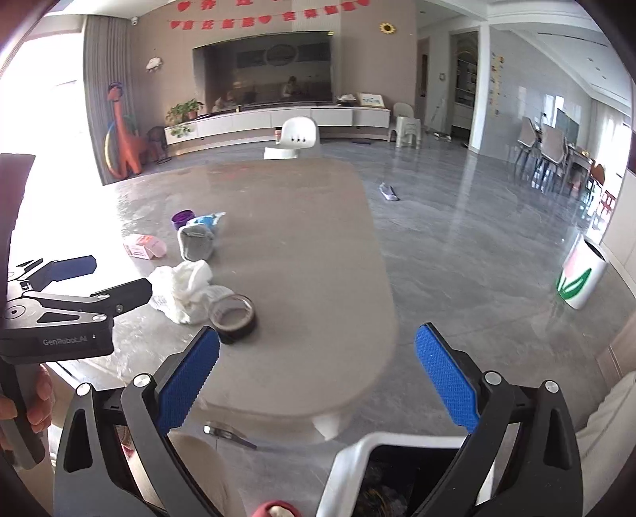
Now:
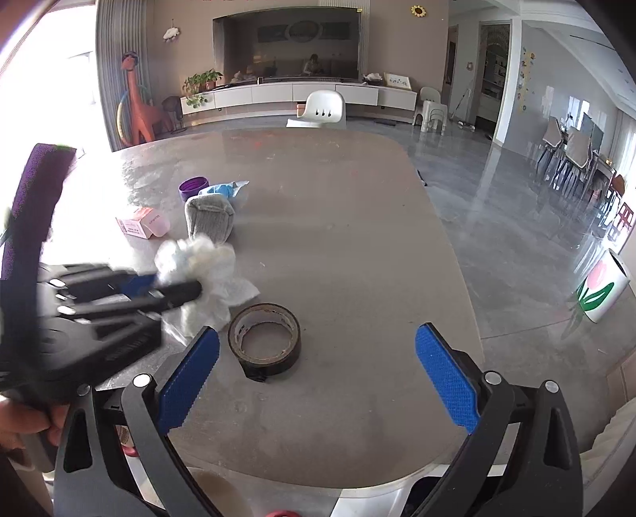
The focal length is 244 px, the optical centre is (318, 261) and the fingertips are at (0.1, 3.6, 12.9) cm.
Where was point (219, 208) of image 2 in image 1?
[202, 234]
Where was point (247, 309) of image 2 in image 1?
[222, 300]
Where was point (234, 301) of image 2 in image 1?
[215, 299]
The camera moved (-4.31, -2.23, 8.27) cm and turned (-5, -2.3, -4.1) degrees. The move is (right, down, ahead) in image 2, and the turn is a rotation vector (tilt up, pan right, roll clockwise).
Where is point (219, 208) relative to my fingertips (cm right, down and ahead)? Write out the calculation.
In image 1: (202, 234)
Lens distortion: small
With the camera's turn undone = (202, 234) rotated by (5, 2.3, 4.1) degrees = (215, 205)
Disparity in x = 215 − 219 = -4 px, too small to triangulate
Estimated depth ≈ 22.7 cm
Right of the camera ≈ -9.9 cm
Down from the camera ≈ -5.3 cm
Offset = (right, down, depth) − fingertips = (-9.9, -5.3, 22.7) − (0.1, 3.6, 12.9) = (-10.0, -8.9, 9.8) cm
Would closing now pinch that exact spot? no
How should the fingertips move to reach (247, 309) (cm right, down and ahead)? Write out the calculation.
In image 1: (222, 300)
Lens distortion: small
With the camera's turn undone = (222, 300) rotated by (5, 2.3, 4.1) degrees = (232, 272)
Disparity in y = 272 − 309 = -37 px
Pixels from centre = 272 − 261 = 11 px
Depth = (focal length × move down − pixels from centre × move ahead) ÷ disparity = (244 × (-2.23) − 11 × 8.27) ÷ (-37) = (-544.12 − 90.97) ÷ (-37) = -635.09 ÷ (-37) = 17.2 cm
Right of the camera ≈ -5.2 cm
Down from the camera ≈ 3.5 cm
Offset = (right, down, depth) − fingertips = (-5.2, 3.5, 17.2) − (0.1, 3.6, 12.9) = (-5.3, -0.1, 4.3) cm
Would closing now pinch that exact spot? no
